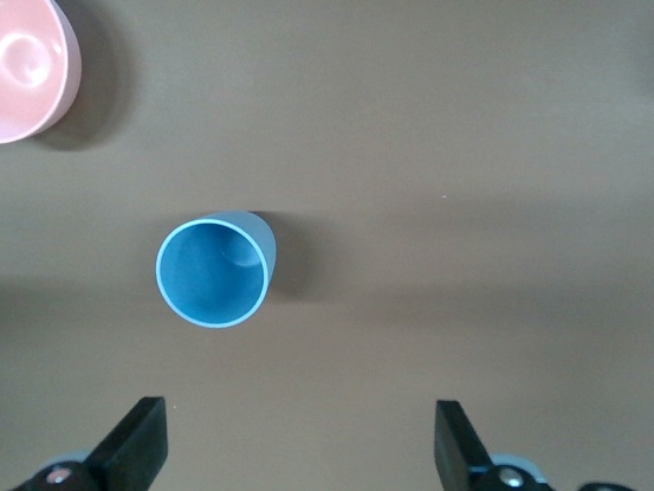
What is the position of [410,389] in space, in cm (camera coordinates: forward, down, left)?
(45.2, 14.3, -8.3)

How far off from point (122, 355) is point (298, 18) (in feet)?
1.17

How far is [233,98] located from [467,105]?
0.654 feet

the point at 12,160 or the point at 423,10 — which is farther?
the point at 12,160

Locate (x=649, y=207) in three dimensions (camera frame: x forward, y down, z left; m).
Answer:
(0.397, -0.034, -0.286)

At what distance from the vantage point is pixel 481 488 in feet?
0.33

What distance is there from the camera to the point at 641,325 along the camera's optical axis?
0.42 m

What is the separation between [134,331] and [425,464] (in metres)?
0.33

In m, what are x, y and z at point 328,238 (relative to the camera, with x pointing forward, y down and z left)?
(0.418, -0.006, -0.001)

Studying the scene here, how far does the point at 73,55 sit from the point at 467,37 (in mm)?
312

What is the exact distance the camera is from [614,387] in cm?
44.1

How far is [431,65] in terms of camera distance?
1.240ft

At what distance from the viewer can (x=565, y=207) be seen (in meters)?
0.40

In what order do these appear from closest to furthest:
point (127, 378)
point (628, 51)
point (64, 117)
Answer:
point (628, 51) → point (64, 117) → point (127, 378)

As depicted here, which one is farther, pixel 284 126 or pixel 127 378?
pixel 127 378

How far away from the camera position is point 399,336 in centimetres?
43.8

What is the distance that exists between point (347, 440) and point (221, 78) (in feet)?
1.21

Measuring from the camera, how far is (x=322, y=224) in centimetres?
41.5

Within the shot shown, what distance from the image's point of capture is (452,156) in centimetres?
39.5

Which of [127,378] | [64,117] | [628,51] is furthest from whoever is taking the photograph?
[127,378]

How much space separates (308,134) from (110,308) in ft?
0.83

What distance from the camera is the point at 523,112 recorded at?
38.3 centimetres

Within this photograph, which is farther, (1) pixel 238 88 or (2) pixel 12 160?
(2) pixel 12 160
